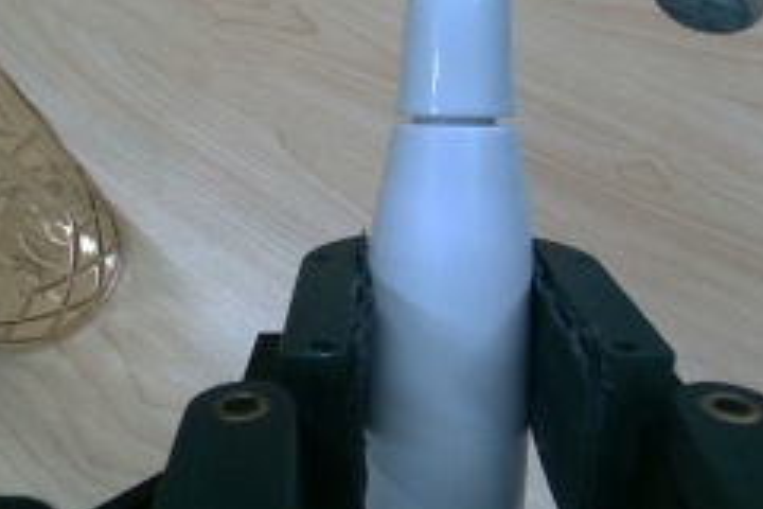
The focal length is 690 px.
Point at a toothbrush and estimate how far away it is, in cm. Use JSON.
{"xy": [453, 259], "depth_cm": 8.7}
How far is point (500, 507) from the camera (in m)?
0.10
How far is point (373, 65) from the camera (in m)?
0.28
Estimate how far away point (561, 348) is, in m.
0.08
